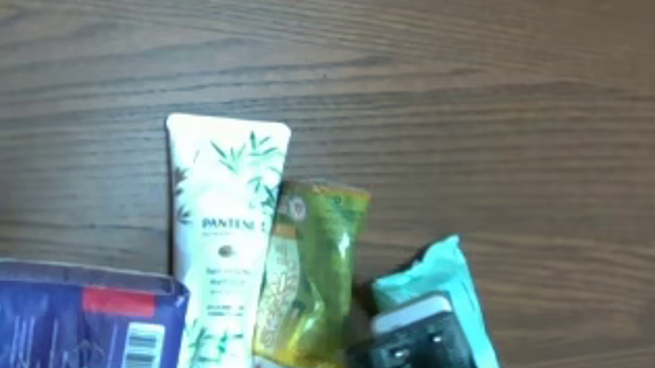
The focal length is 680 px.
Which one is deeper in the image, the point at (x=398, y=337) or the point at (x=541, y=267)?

point at (x=541, y=267)

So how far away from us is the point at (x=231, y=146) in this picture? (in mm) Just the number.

411

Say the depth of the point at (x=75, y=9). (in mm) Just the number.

395

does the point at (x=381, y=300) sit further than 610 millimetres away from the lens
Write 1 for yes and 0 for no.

0

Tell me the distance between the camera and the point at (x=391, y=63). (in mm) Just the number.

472

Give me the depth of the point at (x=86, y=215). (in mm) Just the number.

392

